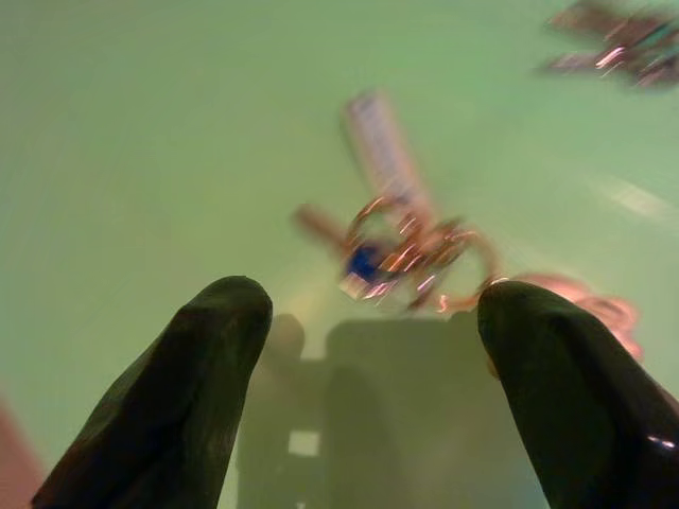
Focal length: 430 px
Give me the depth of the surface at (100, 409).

6.2 centimetres

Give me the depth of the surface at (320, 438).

12.2 centimetres

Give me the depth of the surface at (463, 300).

12.9 centimetres

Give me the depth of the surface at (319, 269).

14.4 centimetres

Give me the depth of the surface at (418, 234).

14.0 centimetres

